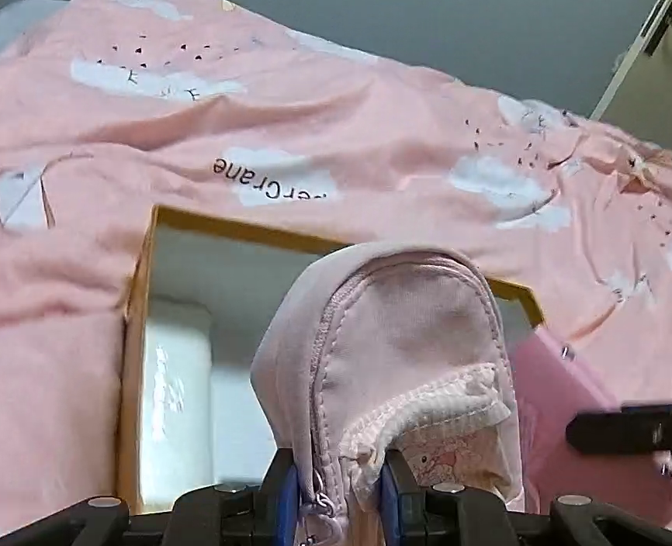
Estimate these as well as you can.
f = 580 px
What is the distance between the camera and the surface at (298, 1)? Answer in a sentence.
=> It's roughly 181 cm from the lens.
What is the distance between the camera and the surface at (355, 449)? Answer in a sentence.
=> It's roughly 14 cm from the lens.
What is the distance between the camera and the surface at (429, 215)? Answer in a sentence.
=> It's roughly 66 cm from the lens.
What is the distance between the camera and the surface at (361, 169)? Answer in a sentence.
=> It's roughly 68 cm from the lens.
